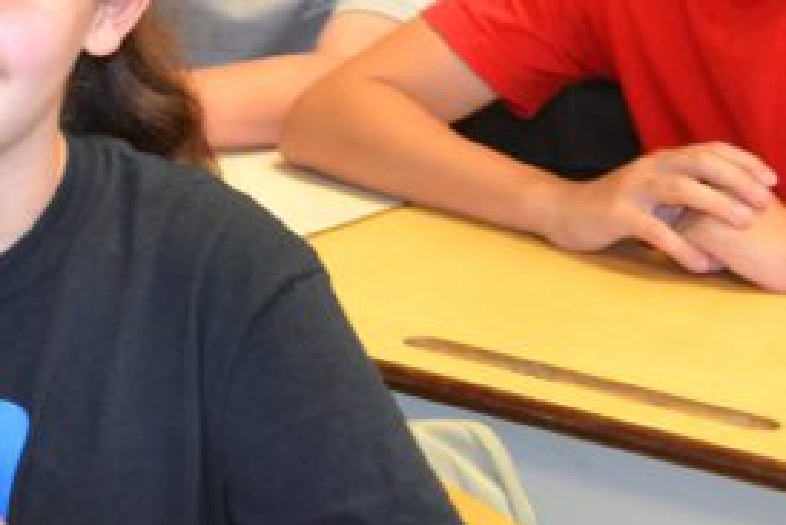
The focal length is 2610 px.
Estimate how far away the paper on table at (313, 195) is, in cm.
237.9
